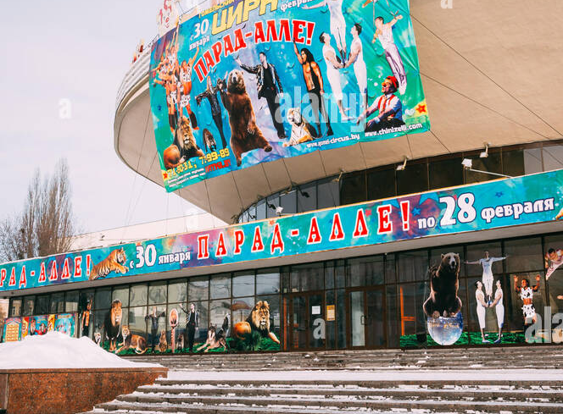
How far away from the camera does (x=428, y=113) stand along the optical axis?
73.7 feet

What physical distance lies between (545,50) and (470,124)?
11.6ft

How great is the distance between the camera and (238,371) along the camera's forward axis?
22.9 m

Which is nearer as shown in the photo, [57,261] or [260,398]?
[260,398]

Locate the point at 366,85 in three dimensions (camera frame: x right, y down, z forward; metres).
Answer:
(2.43, -3.48, 20.83)

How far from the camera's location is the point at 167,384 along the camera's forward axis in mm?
16504

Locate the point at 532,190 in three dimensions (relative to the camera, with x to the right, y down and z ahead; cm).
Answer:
(660, -44, 1914)

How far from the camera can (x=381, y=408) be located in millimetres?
12695

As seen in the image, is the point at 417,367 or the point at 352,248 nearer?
the point at 417,367

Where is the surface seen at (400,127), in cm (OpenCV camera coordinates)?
(335, -224, 2057)

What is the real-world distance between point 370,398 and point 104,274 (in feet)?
60.7

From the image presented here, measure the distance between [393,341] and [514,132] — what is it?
7590 mm

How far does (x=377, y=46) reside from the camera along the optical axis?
2036 cm

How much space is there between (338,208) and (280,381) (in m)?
7.93

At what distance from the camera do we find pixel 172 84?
2528 cm

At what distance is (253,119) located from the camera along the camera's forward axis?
924 inches

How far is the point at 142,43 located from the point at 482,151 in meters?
13.8

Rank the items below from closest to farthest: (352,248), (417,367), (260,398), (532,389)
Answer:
(532,389) → (260,398) → (417,367) → (352,248)

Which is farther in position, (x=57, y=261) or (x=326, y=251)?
(x=57, y=261)

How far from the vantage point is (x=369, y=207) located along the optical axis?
22132 millimetres

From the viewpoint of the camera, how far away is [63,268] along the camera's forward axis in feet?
103

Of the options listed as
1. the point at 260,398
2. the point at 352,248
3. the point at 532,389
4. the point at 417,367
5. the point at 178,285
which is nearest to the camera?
the point at 532,389

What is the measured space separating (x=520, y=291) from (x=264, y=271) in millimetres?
9582
